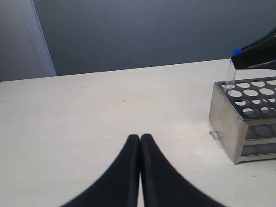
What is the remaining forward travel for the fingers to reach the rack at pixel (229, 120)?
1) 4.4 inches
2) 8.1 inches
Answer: 2)
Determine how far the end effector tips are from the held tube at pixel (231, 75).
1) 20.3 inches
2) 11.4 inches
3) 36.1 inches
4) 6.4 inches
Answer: 2)
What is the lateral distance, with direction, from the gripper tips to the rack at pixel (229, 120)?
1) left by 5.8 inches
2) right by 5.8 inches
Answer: 2)
